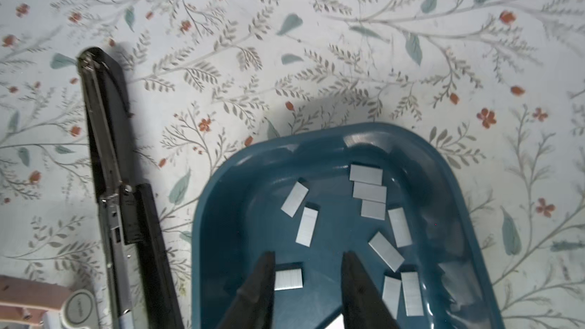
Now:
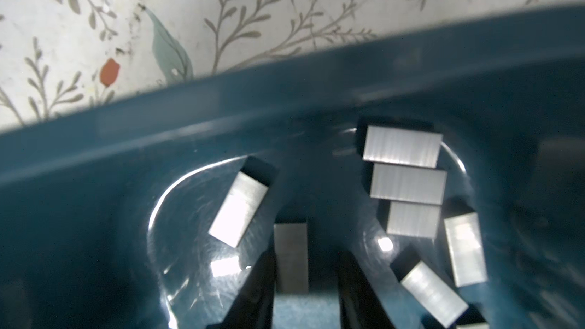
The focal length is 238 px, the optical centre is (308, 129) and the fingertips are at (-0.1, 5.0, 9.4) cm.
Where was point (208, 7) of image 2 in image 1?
[290, 118]
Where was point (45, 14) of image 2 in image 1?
[229, 119]
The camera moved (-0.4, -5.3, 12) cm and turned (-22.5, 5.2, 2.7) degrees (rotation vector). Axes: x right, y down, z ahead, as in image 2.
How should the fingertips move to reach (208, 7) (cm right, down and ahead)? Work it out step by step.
Same point in image 1: (290, 118)
Lens distortion: small
Without the rotation = (290, 118) rotated by (22.5, -5.2, -2.7) degrees = (262, 18)
Disparity in x = 262 − 208 = 54 px
Pixels from centre = 262 − 308 = -46 px
Depth = (focal length × move right − pixels from centre × move ahead) / disparity = (238 × (-0.4) − (-46) × 12) / 54 = (-95.2 − (-552)) / 54 = 456.8 / 54 = 8.5 cm
Right of the camera ≈ -3.5 cm
Down from the camera ≈ -4.0 cm
From the fingertips = (right, down, depth) − fingertips = (-3.5, -4.0, 8.5) − (-0.1, 5.0, 9.4) = (-3.4, -9.0, -0.9) cm
If I closed now, would that point be between the fingertips? no
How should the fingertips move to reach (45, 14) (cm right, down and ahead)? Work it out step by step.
Same point in image 1: (229, 119)
Lens distortion: small
Without the rotation = (229, 119) rotated by (22.5, -5.2, -2.7) degrees = (192, 21)
Disparity in x = 192 − 45 = 147 px
Pixels from centre = 192 − 308 = -116 px
Depth = (focal length × move right − pixels from centre × move ahead) / disparity = (238 × (-0.4) − (-116) × 12) / 147 = (-95.2 − (-1392)) / 147 = 1296.8 / 147 = 8.8 cm
Right of the camera ≈ -9.7 cm
Down from the camera ≈ -4.0 cm
From the fingertips = (right, down, depth) − fingertips = (-9.7, -4.0, 8.8) − (-0.1, 5.0, 9.4) = (-9.6, -9.0, -0.6) cm
If I closed now, would that point be between the fingertips? no
